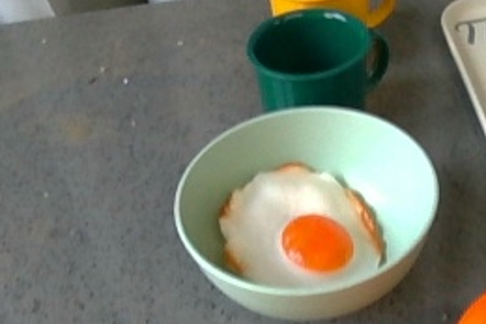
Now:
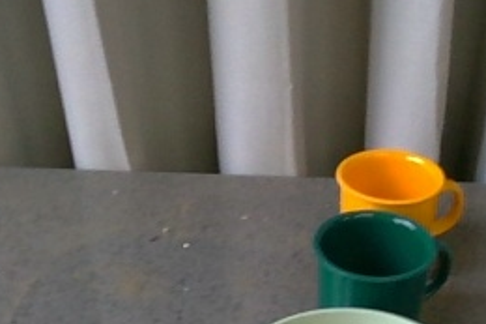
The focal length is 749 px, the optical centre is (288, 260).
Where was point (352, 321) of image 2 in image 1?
[296, 121]
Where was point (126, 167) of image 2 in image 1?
[50, 13]
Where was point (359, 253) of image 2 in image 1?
[294, 54]
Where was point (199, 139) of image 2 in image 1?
out of view
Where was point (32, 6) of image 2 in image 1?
out of view
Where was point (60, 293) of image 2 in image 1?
[9, 149]
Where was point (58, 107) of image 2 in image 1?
out of view
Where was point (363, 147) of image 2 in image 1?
out of view
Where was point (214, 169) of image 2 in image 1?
out of view
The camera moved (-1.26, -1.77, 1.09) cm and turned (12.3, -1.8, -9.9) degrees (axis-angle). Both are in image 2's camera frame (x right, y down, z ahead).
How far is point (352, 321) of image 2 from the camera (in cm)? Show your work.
In image 1: (296, 121)
Lens distortion: small
Corrected for the turn = (296, 121) rotated by (-12.3, 1.8, 9.9) degrees = (329, 288)
Parallax in y = 288 - 321 = -33 px
Pixels from centre = 288 - 260 = 28 px
Depth = (focal length × move down - pixels from centre × move ahead) / parallax = (749 × (-1.77) - 28 × 1.09) / (-33) = (-1325.73 - 30.52) / (-33) = -1356.25 / (-33) = 41.1 cm
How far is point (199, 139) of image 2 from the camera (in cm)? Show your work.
In image 1: out of view, so can't triangulate
Depth ≈ 67.5 cm
